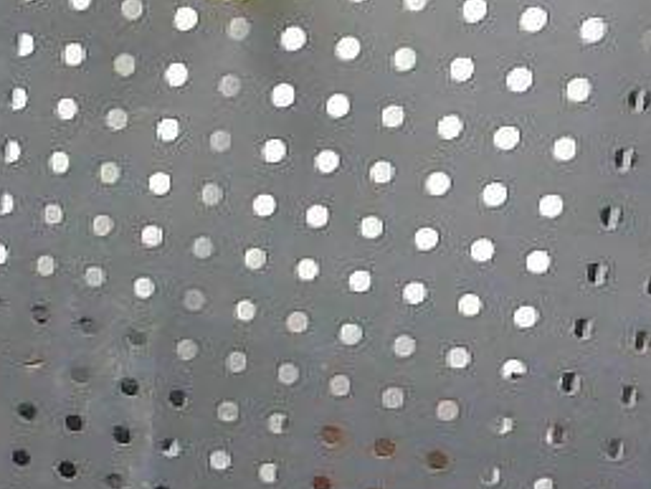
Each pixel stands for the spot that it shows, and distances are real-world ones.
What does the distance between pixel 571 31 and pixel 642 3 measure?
0.02 metres

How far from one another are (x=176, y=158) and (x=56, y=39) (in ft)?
0.16

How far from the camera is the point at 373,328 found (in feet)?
1.21

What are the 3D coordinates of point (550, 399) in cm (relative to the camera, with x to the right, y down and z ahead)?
(6.5, 4.5, 36.2)

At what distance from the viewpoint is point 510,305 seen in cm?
36.0

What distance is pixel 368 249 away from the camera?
1.195ft

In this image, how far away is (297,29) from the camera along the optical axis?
358 mm

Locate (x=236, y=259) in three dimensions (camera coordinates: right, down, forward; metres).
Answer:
(-0.026, 0.005, 0.372)

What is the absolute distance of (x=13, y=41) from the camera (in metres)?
0.37

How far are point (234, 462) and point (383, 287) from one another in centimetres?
7.3

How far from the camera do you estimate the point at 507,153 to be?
35.3cm

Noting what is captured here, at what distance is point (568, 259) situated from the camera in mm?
355

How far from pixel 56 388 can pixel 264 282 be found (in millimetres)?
77

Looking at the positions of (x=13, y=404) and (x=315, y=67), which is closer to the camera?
(x=315, y=67)

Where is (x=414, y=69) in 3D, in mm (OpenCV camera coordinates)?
(25, -49, 355)

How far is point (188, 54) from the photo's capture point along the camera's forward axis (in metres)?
0.36

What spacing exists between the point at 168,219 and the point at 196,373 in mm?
48

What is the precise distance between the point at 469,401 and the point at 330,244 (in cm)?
6.1

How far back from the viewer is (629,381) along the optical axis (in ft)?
1.17

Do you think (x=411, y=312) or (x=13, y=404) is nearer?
(x=411, y=312)
